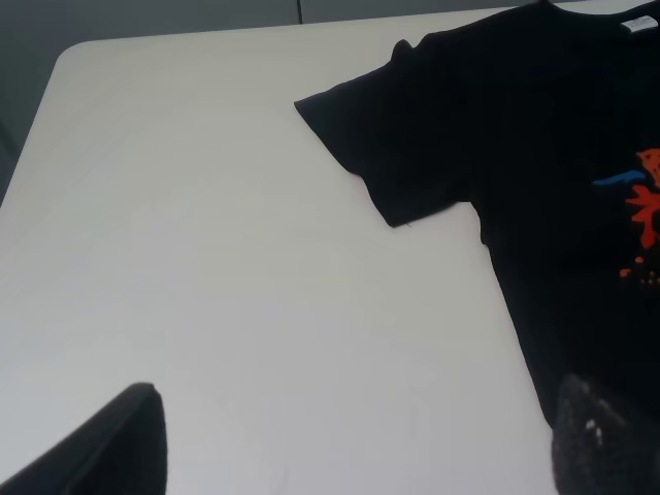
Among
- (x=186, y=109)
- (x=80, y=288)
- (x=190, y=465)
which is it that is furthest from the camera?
(x=186, y=109)

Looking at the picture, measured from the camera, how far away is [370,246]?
1.529ft

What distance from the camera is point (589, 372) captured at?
39.2 centimetres

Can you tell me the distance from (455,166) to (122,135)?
29.3 centimetres

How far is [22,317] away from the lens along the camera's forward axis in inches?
17.56

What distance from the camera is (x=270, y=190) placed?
0.51 m

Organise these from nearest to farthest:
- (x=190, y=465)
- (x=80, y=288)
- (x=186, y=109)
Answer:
(x=190, y=465) → (x=80, y=288) → (x=186, y=109)

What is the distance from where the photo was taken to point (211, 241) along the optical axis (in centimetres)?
47.9

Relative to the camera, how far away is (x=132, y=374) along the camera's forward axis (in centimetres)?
41.2

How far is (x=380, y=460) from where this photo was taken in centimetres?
36.7

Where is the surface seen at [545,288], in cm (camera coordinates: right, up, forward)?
(14.9, -2.9, 43.4)

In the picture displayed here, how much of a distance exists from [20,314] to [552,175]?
410 mm

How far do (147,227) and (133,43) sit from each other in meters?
0.26

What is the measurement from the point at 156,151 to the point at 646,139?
408 mm

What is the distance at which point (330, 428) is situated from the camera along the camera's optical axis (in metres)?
0.38

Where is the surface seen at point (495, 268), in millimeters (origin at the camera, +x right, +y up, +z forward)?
(118, -17, 447)

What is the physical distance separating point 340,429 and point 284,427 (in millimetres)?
34

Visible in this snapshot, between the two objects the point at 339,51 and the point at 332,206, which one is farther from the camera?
the point at 339,51

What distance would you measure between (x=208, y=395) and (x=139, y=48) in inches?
15.81

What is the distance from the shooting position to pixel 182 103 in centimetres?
58.4

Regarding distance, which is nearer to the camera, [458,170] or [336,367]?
[336,367]

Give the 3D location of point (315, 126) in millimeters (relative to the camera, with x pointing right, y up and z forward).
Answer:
(-12, 105, 552)

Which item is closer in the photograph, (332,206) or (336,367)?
(336,367)
